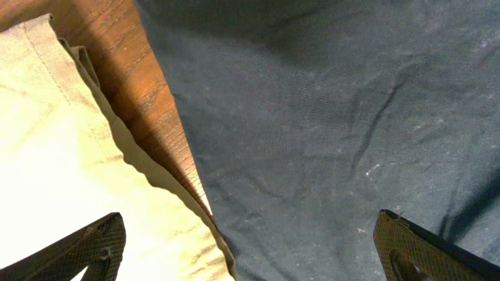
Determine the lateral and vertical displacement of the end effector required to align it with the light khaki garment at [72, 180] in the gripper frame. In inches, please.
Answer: Left 5.9in / down 1.9in
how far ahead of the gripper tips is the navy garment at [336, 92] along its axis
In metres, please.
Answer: ~0.096m
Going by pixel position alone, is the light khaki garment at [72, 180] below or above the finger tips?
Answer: Above
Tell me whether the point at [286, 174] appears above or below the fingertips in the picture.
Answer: Above
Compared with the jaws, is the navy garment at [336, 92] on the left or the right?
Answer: Right
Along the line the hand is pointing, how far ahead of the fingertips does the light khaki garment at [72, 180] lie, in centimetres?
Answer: ~10.5cm
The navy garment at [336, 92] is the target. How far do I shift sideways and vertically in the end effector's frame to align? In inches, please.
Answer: Right 2.3in / up 1.2in
